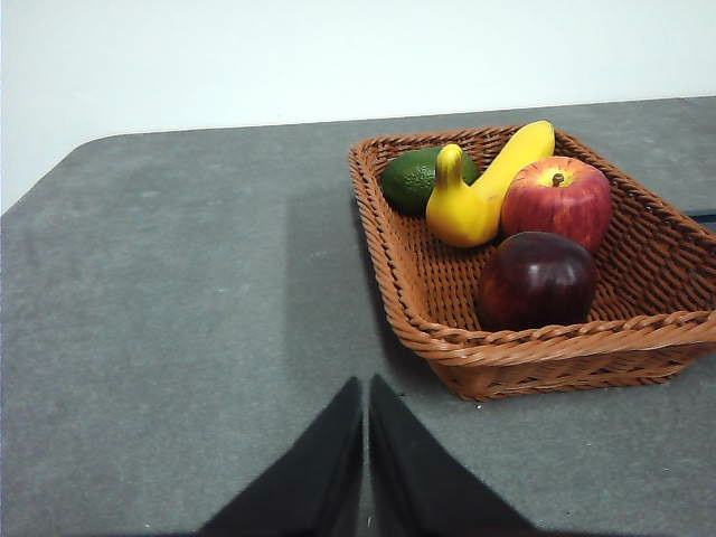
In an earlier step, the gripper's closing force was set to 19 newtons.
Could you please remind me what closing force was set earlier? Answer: 19 newtons
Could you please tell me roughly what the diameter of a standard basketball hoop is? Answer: A standard basketball hoop is about 46 centimeters (18 inches) in diameter.
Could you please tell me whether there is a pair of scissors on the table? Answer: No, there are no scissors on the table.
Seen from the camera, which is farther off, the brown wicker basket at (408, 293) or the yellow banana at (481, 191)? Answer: The yellow banana.
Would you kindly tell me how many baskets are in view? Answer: One basket
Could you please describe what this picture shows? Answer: A brown woven basket holding green, yellow, red and dark purple fruit-like items sits on a gray surface, with dark gripper fingers at the bottom edge.
